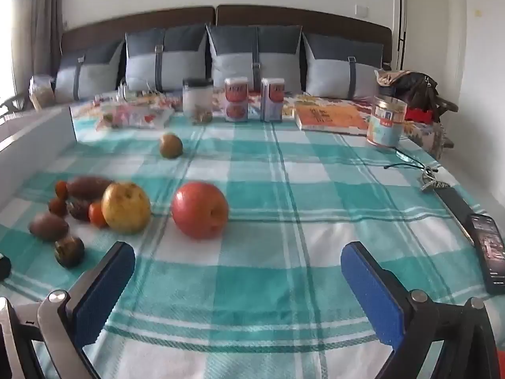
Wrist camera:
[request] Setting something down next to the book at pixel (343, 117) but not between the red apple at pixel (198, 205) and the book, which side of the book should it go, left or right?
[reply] Right.
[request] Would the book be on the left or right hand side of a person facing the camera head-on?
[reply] Left.
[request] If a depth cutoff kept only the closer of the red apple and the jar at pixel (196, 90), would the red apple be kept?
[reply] Yes.
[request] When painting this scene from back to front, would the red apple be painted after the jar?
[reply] Yes.
